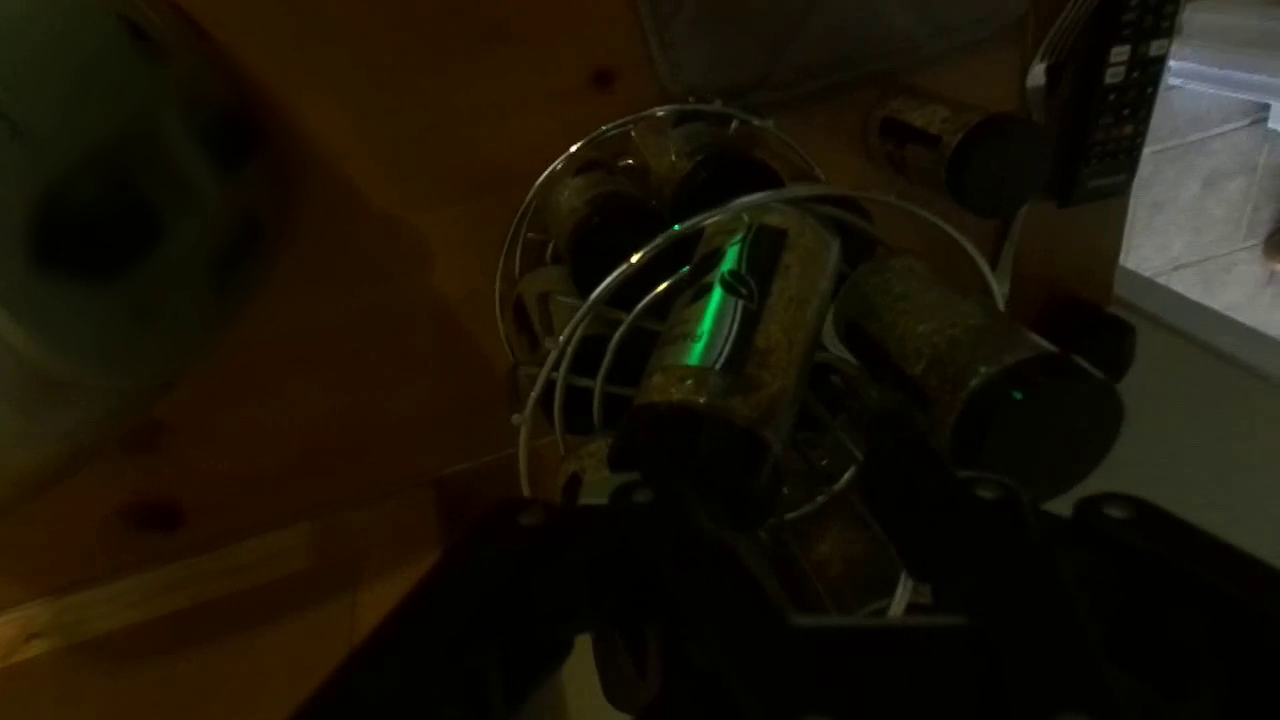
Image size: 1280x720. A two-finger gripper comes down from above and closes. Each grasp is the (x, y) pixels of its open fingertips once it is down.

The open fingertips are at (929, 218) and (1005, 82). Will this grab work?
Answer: Yes

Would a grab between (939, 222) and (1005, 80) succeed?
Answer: Yes

